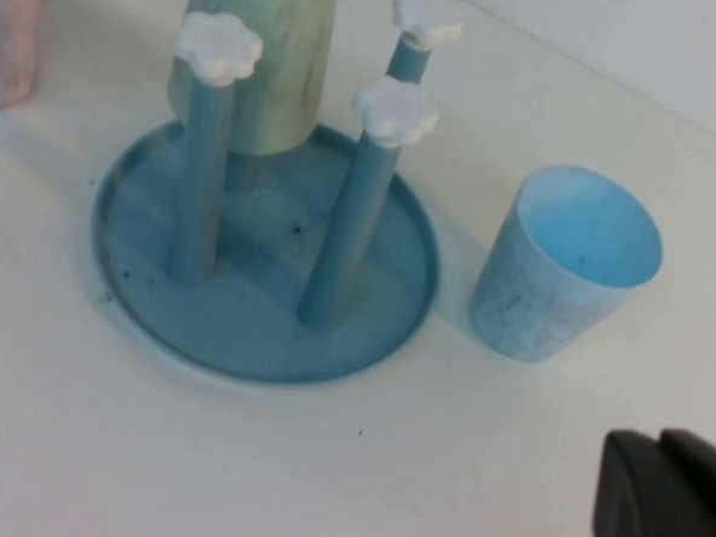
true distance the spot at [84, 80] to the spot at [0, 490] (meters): 0.250
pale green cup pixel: [272, 59]
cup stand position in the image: [263, 317]
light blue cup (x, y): [567, 277]
